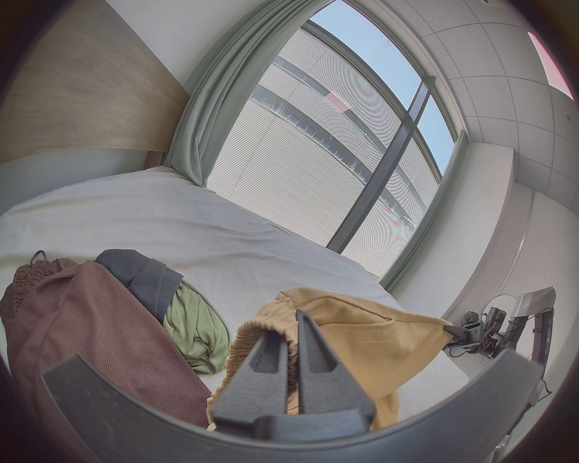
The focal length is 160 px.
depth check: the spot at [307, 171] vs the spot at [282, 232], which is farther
the spot at [307, 171]
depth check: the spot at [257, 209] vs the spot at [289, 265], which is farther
the spot at [257, 209]
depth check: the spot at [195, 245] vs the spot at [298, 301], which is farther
the spot at [195, 245]
